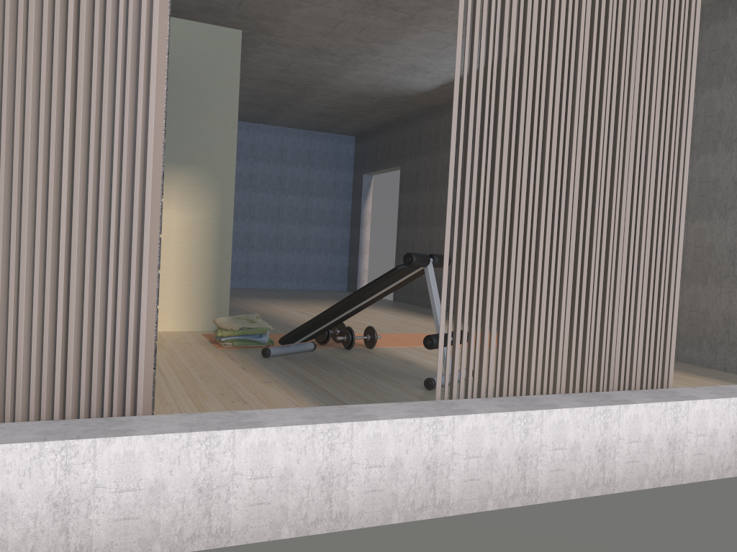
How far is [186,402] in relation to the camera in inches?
116

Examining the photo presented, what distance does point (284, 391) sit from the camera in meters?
3.28

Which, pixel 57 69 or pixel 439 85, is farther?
pixel 439 85

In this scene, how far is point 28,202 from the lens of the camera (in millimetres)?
1623

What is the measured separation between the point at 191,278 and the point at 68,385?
11.9 feet

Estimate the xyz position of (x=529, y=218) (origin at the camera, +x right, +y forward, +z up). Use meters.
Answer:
(0.57, 2.25, 0.20)

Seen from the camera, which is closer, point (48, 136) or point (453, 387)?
point (48, 136)

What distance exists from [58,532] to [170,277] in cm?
383

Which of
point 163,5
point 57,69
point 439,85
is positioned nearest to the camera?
point 57,69

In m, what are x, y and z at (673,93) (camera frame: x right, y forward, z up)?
(1.20, 2.52, 0.72)

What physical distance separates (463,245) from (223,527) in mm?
1143

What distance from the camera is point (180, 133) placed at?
515cm

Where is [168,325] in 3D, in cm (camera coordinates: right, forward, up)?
(-163, 520, -41)

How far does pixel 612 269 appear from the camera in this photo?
95.6 inches

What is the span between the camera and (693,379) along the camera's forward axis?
4275mm

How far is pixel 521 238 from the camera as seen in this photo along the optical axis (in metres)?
2.25

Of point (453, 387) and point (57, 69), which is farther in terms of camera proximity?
point (453, 387)

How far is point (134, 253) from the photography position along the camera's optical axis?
1732 millimetres

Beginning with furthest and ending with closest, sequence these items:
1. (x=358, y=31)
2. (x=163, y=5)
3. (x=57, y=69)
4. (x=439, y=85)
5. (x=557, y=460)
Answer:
(x=439, y=85) > (x=358, y=31) > (x=557, y=460) > (x=163, y=5) > (x=57, y=69)

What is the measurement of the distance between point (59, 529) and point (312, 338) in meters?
2.96

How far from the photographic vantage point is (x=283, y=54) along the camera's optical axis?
6.73 m

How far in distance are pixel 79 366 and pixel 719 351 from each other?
454cm

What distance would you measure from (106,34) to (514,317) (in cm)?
155
